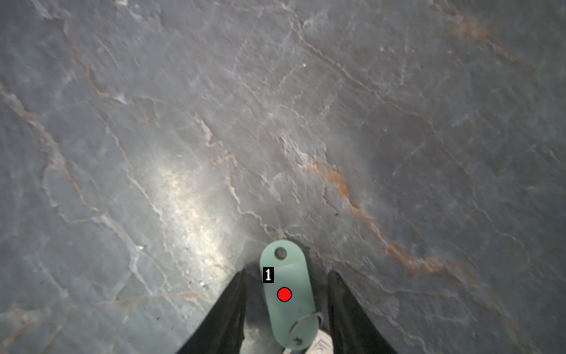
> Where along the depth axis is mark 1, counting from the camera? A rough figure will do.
9 cm.
